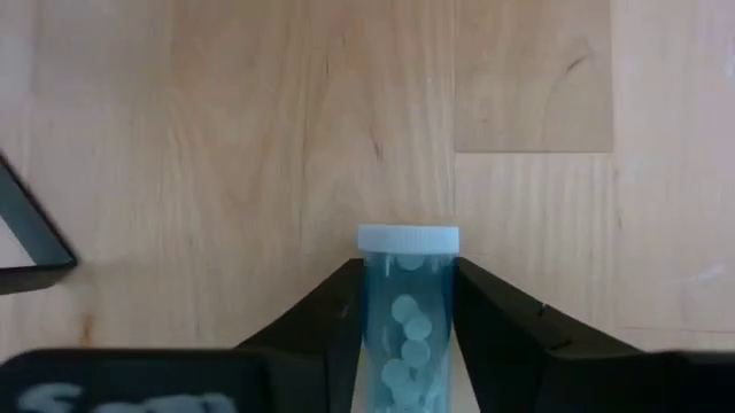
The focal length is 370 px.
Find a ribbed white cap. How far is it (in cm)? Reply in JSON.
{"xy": [381, 239], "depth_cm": 9.6}
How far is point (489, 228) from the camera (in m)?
0.108
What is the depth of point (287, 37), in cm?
11.9
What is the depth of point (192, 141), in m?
0.118
